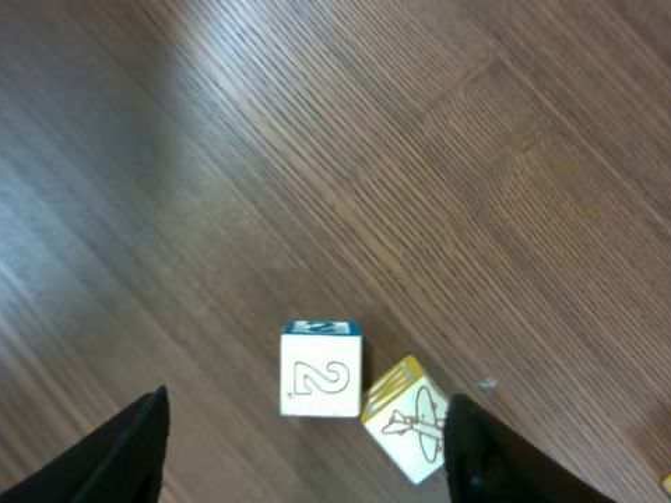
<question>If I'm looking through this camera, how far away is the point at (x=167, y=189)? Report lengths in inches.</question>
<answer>Approximately 7.5 inches.</answer>
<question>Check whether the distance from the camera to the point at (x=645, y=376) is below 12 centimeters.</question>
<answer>Nope.</answer>
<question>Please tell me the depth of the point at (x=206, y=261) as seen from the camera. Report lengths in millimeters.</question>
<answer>Approximately 192 millimeters.</answer>
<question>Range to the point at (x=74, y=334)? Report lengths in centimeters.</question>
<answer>Approximately 19.2 centimeters.</answer>
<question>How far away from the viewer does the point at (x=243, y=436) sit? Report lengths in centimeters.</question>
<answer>Approximately 19.6 centimeters.</answer>
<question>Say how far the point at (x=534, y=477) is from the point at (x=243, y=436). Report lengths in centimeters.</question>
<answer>Approximately 15.8 centimeters.</answer>
